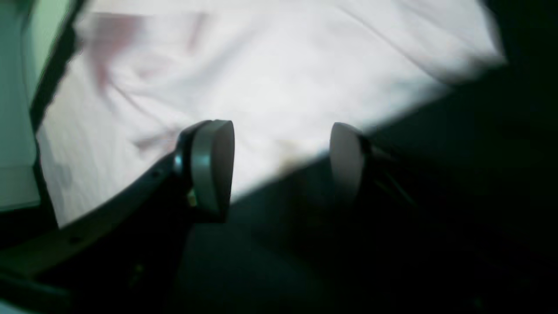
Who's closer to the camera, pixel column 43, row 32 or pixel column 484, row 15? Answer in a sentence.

The nearer to the camera, of pixel column 43, row 32 and pixel column 484, row 15, is pixel column 484, row 15.

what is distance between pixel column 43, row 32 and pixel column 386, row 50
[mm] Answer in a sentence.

As the crow flies, pixel column 43, row 32 to pixel column 386, row 50 is 689 mm.

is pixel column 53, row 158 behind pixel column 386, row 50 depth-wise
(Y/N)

Y

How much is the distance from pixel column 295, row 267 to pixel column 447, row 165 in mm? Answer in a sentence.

Measured point to point, pixel column 295, row 267 and pixel column 447, row 165 are 137 mm apart.

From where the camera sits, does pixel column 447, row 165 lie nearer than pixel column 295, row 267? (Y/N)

Y

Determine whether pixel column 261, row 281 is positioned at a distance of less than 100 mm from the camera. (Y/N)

N

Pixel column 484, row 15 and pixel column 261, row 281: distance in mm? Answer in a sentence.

Between pixel column 484, row 15 and pixel column 261, row 281, the distance is 250 mm.

